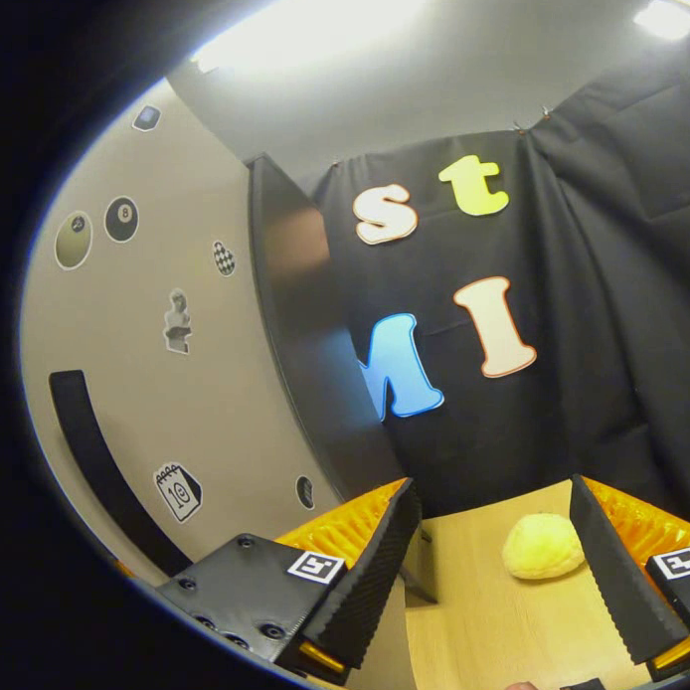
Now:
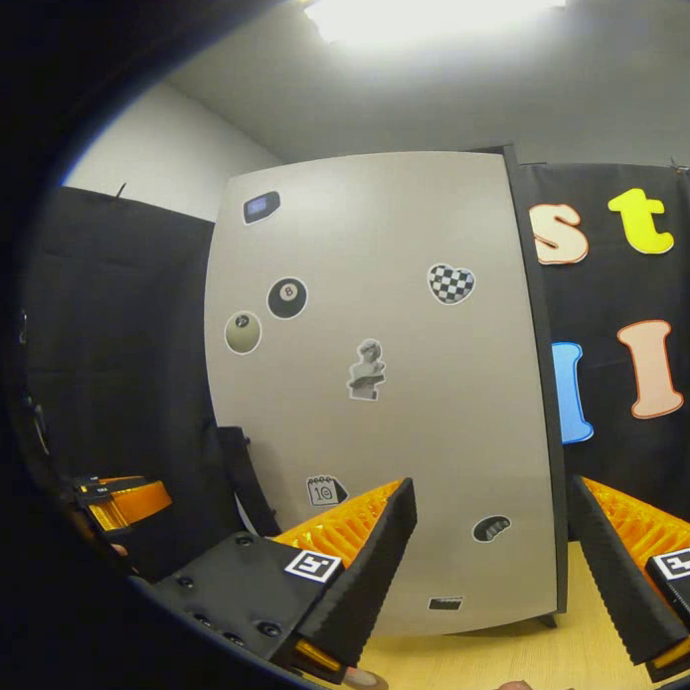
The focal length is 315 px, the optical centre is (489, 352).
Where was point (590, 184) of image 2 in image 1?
[421, 160]
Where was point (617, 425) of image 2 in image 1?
[470, 387]
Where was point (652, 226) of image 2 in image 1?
[485, 188]
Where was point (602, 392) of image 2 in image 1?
[445, 357]
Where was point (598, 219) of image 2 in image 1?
[428, 192]
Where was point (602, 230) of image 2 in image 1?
[432, 201]
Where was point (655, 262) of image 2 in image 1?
[490, 222]
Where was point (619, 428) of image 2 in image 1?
[473, 390]
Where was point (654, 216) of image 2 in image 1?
[488, 178]
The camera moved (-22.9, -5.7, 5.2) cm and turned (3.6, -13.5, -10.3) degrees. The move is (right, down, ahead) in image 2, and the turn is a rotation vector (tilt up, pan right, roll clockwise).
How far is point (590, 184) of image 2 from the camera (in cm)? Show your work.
Same point in image 1: (421, 160)
Lens distortion: too large to triangulate
Depth ≈ 88.8 cm
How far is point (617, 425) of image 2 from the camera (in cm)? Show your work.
Same point in image 1: (470, 387)
Lens distortion: too large to triangulate
Depth ≈ 80.1 cm
